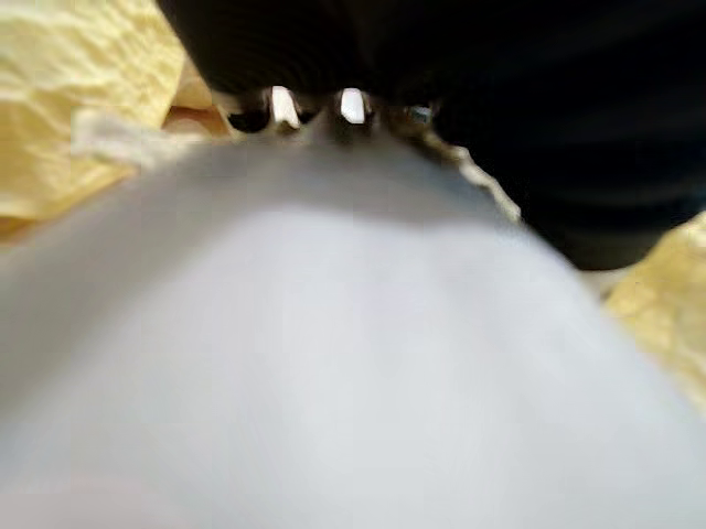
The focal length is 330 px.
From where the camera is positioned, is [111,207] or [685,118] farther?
[111,207]

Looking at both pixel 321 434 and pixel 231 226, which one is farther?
pixel 231 226

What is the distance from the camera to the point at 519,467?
62 mm

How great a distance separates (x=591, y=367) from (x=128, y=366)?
9.9cm

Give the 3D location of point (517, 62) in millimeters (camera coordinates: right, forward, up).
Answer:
(31, 66, 42)

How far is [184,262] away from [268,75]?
0.047 metres

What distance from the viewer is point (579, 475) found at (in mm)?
67

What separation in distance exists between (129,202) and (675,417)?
14.4cm

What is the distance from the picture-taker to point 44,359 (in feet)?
0.224

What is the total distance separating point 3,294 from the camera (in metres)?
0.079

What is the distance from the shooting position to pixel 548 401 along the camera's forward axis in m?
0.070

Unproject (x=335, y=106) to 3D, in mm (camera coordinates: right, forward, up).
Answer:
(-8, 104, 53)

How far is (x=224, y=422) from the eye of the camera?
6.1 centimetres

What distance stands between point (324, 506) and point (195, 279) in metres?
0.055

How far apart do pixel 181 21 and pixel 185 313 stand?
0.061 metres

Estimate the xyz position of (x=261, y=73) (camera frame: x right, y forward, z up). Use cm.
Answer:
(-2.3, 7.8, 4.7)

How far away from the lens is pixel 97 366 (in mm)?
66

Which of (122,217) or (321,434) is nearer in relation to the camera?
(321,434)

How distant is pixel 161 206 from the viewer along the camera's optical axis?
0.300ft

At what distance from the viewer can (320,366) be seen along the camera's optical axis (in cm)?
6.7

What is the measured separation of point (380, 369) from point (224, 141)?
86 millimetres
